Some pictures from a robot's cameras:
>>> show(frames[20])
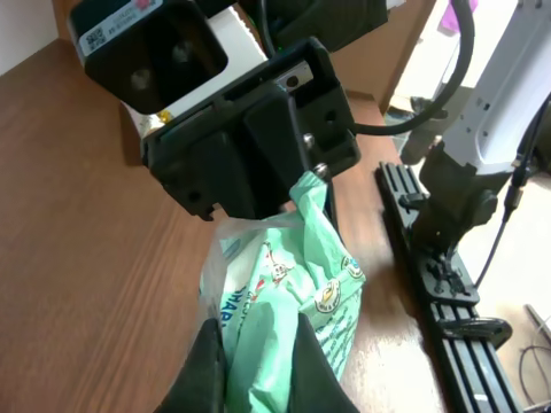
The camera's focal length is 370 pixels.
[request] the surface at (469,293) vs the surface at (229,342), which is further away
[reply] The surface at (469,293).
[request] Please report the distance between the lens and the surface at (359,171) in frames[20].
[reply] 67.6 cm.
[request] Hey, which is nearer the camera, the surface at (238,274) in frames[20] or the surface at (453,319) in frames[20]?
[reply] The surface at (238,274) in frames[20].
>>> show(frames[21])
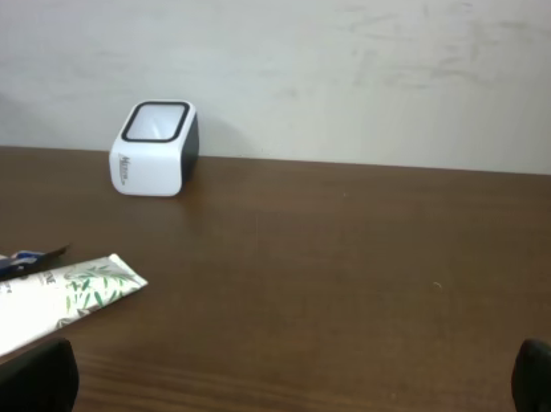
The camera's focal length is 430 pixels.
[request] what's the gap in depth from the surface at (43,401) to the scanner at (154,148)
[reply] 43.1 cm.
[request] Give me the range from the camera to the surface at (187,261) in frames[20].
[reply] 45.0 cm.
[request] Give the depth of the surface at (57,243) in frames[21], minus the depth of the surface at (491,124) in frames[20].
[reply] 6.8 cm.
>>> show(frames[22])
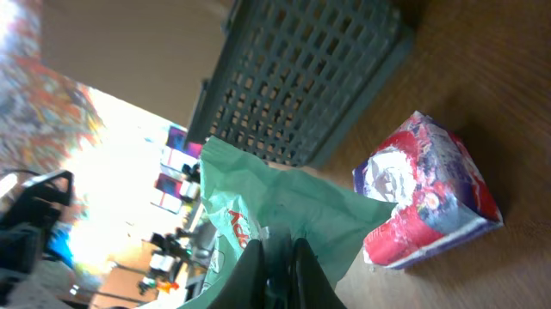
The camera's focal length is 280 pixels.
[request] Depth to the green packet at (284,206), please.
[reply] 13.4 cm.
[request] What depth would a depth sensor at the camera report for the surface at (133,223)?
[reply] 338.7 cm.
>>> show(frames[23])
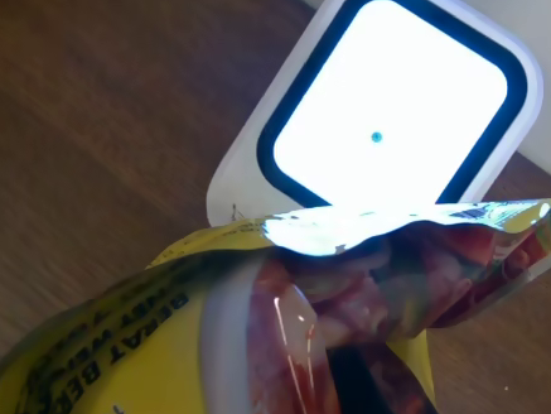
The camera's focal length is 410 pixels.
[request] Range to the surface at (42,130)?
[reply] 22.2 cm.
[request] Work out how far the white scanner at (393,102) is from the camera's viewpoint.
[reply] 14.5 cm.
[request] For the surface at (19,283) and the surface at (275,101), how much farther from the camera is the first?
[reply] 5.3 cm.
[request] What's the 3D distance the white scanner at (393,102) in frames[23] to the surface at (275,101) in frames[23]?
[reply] 4.3 cm.
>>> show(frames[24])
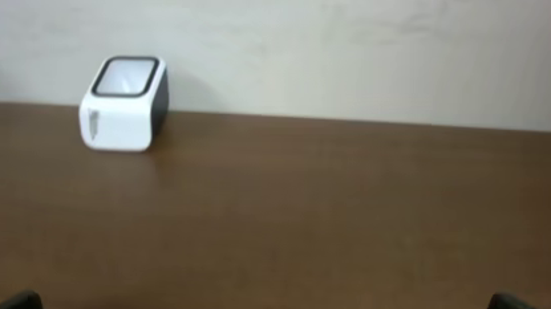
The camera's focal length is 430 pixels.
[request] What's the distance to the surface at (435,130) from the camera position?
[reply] 60.0 cm.
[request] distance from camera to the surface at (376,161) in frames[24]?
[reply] 52.0 cm.
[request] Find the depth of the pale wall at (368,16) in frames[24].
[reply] 55.8 cm.
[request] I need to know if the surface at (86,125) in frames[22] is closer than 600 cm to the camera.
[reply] Yep.
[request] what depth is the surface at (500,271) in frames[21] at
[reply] 39.6 cm.
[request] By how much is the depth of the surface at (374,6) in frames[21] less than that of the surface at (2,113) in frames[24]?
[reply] 10.6 cm.
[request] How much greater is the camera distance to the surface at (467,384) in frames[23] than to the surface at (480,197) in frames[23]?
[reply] 5.5 cm.
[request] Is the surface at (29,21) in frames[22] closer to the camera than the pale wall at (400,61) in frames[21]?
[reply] Nope.
